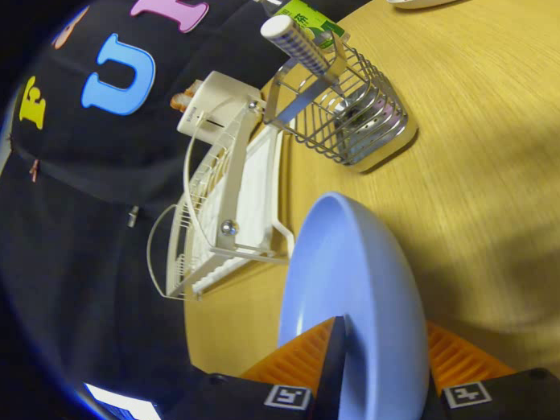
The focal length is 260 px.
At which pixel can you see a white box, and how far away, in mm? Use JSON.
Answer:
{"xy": [213, 105], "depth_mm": 476}

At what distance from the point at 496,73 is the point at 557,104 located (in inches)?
2.53

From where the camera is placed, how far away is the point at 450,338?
0.087m

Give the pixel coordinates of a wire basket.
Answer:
(346, 113)

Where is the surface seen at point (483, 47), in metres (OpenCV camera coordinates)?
(0.160, -0.176, 0.140)

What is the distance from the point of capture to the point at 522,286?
0.086 metres

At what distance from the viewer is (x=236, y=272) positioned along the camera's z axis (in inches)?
15.86

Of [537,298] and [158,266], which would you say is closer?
[537,298]

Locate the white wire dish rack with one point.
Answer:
[226, 213]

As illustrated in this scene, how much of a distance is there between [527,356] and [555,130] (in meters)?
0.155

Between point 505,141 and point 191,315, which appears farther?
point 191,315

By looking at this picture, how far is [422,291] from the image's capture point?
0.462ft

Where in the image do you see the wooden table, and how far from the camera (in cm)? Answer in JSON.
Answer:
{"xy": [547, 157], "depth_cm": 8.7}

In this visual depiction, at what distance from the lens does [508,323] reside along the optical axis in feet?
0.281

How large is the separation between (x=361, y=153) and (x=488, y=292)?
0.473 feet

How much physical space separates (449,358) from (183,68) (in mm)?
895

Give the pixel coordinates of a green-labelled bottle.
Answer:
(306, 16)

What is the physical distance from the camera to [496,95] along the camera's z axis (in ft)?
0.407

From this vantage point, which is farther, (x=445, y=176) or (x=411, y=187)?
(x=411, y=187)

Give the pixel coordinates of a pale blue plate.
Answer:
(354, 293)

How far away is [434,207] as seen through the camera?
0.493ft

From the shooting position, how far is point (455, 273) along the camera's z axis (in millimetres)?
124

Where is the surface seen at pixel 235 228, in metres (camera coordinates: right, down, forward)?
(-0.043, 0.019, 0.247)
